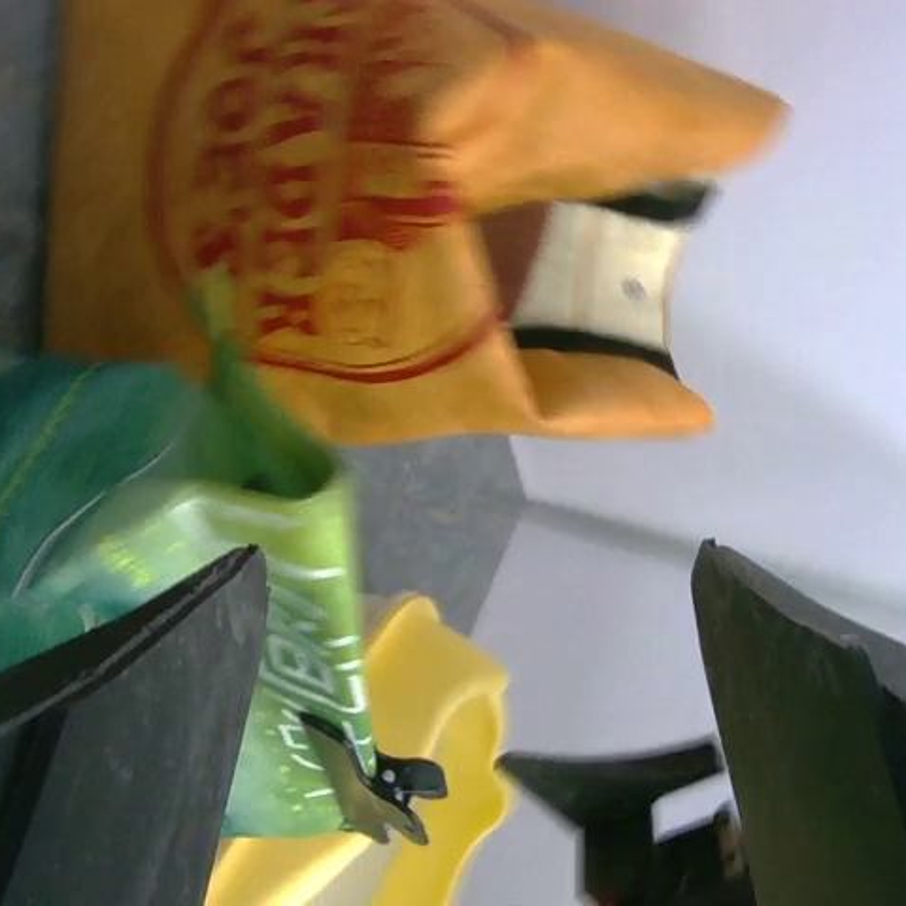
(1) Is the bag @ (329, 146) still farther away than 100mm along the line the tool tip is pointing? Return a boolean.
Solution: true
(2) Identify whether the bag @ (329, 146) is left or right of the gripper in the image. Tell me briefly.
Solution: The bag @ (329, 146) is positioned to the gripper's left.
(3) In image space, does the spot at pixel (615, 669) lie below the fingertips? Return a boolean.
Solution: True.
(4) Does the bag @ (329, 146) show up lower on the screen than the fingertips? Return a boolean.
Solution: False.
